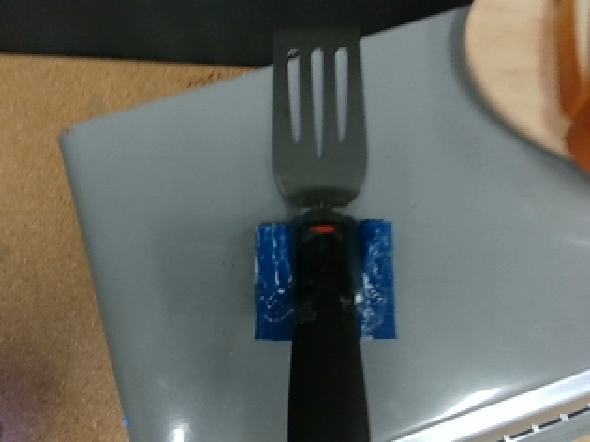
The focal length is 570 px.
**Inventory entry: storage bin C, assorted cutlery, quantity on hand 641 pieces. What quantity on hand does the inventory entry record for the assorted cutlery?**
641 pieces

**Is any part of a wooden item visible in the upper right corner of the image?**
Yes, it is.

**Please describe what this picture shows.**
A fork with a black handle lies across a shiny blue square piece on a smooth grey surface, with part of a light wooden item at the upper right and a tan speckled surface at the left.

**what is distance of point (542, 431) to the camera
Measure in cm. Just the number.**
23.2

**Depth comparison between the blue holder at (377, 281) and point (439, 162): which is farther?**
point (439, 162)

